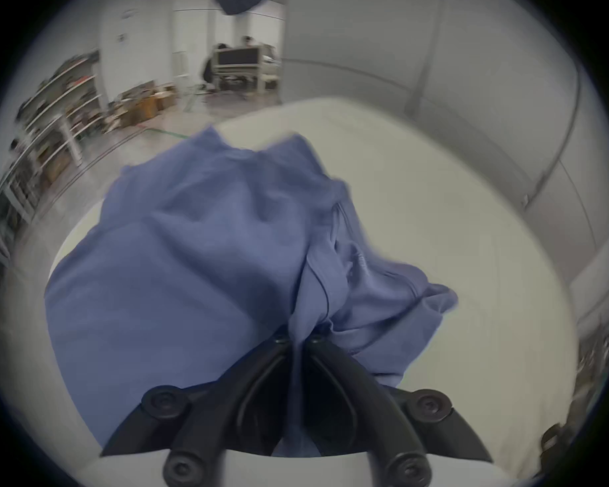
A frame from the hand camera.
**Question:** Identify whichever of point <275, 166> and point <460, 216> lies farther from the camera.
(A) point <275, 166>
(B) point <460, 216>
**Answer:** B

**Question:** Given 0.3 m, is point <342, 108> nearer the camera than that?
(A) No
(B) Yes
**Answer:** A

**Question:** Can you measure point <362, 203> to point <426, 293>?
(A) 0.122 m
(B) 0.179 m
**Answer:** A

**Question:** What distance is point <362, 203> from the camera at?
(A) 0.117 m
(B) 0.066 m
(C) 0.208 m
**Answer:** C

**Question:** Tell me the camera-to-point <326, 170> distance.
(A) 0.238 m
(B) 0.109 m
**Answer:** A

